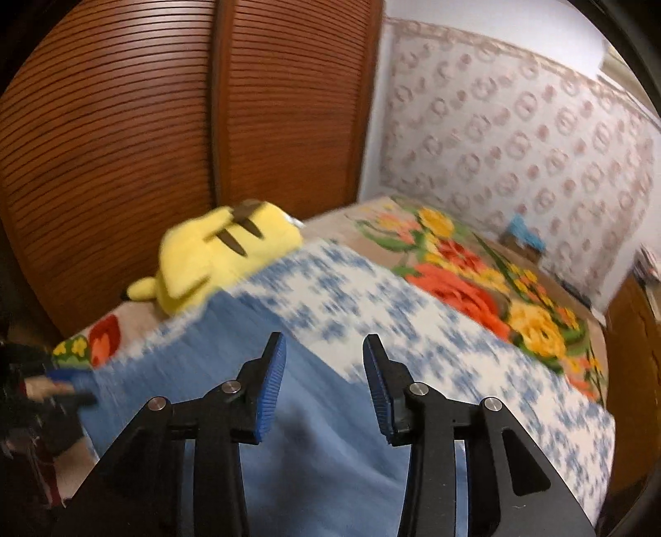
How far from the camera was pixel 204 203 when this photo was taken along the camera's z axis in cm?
74.2

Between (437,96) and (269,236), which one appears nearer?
(269,236)

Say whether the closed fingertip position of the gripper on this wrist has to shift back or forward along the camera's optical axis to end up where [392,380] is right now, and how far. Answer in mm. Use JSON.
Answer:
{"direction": "back", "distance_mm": 46}

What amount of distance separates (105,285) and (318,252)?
676 mm

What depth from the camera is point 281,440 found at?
15.7 cm

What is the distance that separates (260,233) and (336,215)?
514 mm

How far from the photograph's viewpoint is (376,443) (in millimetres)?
146

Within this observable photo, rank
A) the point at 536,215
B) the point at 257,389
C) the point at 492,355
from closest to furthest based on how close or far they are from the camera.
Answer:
the point at 257,389
the point at 492,355
the point at 536,215

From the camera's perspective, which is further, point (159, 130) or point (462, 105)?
point (462, 105)

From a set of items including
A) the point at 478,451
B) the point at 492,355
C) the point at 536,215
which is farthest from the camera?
the point at 536,215

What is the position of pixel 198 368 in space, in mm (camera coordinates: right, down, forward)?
(-121, 92, 213)

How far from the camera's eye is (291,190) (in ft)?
3.142

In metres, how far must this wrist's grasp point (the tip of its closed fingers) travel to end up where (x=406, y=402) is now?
0.062

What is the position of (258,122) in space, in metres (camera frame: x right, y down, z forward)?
(-0.208, -0.479, 0.689)

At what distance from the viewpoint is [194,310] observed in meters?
0.301

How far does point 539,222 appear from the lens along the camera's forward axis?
1.336m

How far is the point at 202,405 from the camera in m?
0.067

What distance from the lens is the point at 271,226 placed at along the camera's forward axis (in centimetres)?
60.0

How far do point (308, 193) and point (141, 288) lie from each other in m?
0.747

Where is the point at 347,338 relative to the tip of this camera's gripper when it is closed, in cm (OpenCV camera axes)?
(2.7, 4.0, 16.5)

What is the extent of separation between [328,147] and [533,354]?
111.3 centimetres

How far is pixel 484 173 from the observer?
1501mm

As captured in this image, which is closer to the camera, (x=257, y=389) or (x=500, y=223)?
(x=257, y=389)

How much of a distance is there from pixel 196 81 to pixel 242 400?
790 mm

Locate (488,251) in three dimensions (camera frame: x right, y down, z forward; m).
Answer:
(0.793, -0.108, 1.043)

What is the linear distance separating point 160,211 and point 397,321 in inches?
27.76

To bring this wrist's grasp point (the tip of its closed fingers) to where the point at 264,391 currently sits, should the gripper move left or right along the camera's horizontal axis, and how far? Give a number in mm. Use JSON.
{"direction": "left", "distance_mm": 21}
